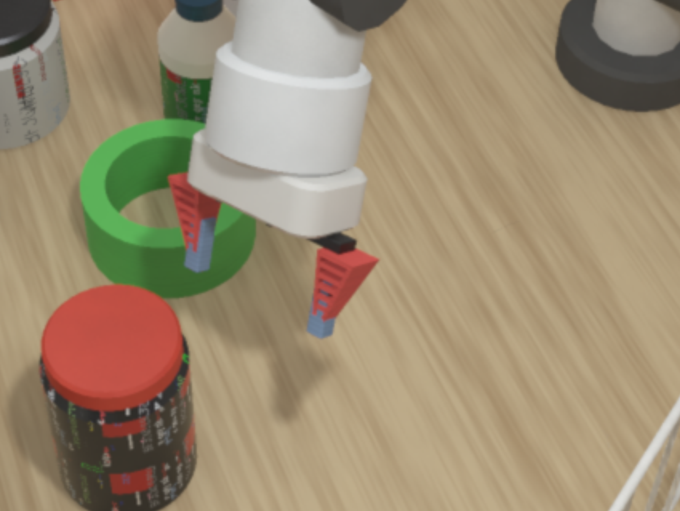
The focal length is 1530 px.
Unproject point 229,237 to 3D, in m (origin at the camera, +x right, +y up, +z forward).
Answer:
(-0.066, 0.010, 0.907)

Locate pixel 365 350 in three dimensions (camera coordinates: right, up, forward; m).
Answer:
(0.015, -0.056, 0.904)

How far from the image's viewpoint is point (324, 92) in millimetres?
685

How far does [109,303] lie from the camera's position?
0.774 metres

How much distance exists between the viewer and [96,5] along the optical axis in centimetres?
109.5

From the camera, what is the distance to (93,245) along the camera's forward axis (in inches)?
36.38

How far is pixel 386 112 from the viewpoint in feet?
3.385

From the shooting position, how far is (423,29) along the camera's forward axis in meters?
1.087

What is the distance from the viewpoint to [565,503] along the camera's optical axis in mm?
842

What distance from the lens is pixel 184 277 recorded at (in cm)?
91.2

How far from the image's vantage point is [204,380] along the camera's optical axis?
887mm

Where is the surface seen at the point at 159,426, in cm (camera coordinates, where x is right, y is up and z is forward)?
(-9.1, -8.6, 76.9)
